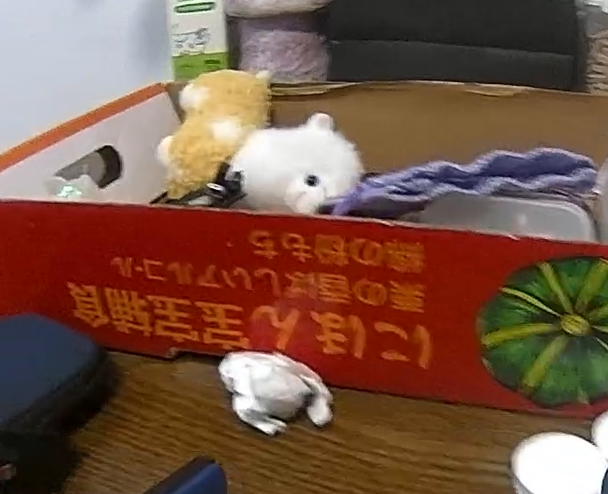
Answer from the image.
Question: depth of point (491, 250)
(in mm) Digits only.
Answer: 195

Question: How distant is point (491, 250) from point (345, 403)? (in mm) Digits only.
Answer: 83

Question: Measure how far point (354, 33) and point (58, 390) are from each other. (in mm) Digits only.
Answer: 544

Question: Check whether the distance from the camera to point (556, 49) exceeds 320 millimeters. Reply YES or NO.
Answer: YES.

